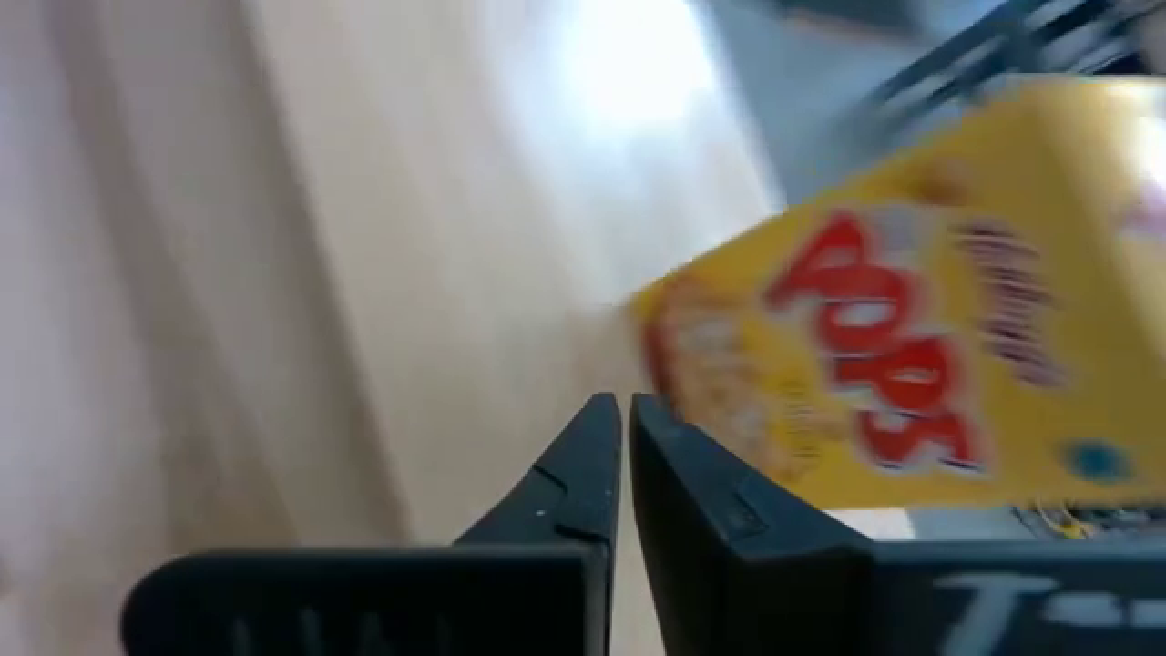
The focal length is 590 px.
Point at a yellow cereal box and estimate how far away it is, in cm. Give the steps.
Location: (908, 343)
Endpoints: (899, 155), (899, 503)
Apparent size = 503 − 155 = 348 px
Physical size ≈ 8.1 cm
Distance = focal length × physical size ÷ apparent size = 590 × 8.1 ÷ 348 = 13.7 cm
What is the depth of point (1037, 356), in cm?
11.7
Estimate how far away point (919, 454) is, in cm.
13.6
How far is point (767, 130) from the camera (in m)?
1.941
